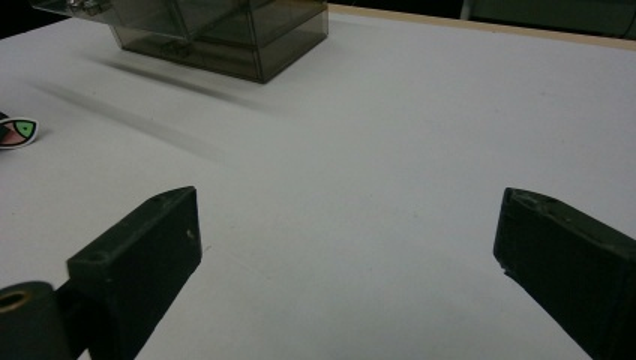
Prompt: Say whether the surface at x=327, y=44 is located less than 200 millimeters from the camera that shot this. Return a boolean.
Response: false

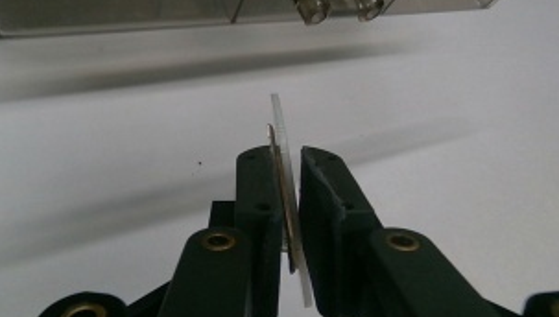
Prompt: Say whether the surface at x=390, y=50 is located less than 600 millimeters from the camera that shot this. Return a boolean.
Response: true

